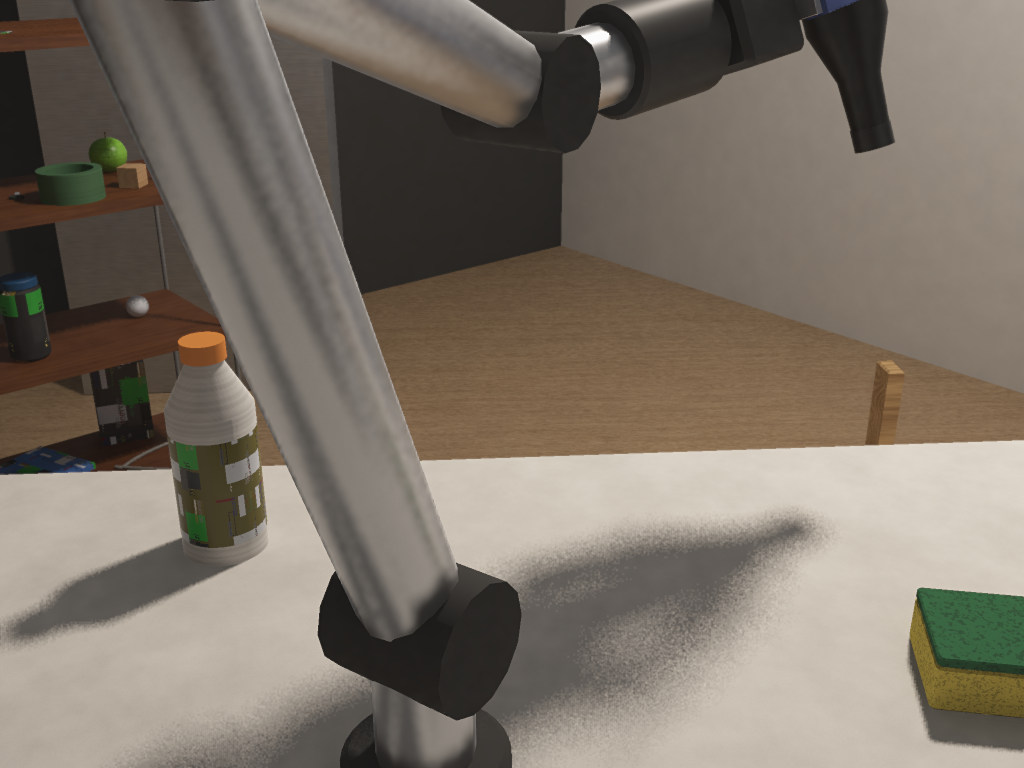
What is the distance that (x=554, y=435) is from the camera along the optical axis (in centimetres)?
275.2

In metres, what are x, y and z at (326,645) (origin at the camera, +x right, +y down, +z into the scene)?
(-0.086, 0.121, 0.503)

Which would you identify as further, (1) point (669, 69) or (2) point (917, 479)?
(2) point (917, 479)

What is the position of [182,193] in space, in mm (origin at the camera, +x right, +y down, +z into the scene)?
(-101, -59, 334)

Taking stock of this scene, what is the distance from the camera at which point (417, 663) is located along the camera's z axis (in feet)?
1.546

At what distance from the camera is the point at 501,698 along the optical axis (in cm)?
62.5

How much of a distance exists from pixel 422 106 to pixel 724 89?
101.0 cm

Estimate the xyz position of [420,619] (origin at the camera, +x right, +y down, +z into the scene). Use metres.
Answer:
(-0.040, 0.102, 0.470)

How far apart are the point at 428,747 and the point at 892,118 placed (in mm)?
2953

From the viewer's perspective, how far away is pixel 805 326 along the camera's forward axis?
3475 mm

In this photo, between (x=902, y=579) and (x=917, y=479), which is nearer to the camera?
(x=902, y=579)

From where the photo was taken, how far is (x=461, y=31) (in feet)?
1.550

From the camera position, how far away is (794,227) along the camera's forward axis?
135.22 inches

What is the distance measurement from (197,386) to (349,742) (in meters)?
0.275

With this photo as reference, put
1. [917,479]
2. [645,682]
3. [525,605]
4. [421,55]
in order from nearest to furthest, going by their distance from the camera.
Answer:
[421,55]
[645,682]
[525,605]
[917,479]

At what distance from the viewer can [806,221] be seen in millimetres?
3394

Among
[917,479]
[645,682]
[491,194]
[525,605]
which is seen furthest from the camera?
[491,194]

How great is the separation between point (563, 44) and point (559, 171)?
366.1 centimetres

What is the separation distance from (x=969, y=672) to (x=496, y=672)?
0.278 metres

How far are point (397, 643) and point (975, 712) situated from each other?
0.346 meters

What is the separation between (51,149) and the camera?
2715 millimetres

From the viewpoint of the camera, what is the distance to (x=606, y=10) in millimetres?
651

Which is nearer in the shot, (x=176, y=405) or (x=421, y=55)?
(x=421, y=55)
